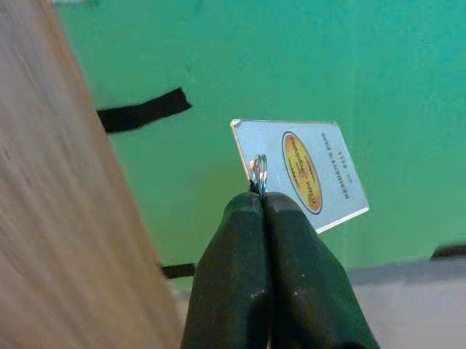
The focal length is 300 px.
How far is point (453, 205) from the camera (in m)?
0.253
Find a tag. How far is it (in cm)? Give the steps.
Position in the image: (311, 169)
Opposite edges: (281, 121), (323, 230)
Apparent span = sqrt((323 - 281)**2 + (230 - 121)**2) = 117 px
Real span ~ 5.5 cm
Distance = focal length * real span / apparent span = 300 * 5.5 / 117 = 14.1 cm
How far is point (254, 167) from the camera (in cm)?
11.7
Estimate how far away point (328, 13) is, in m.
0.173
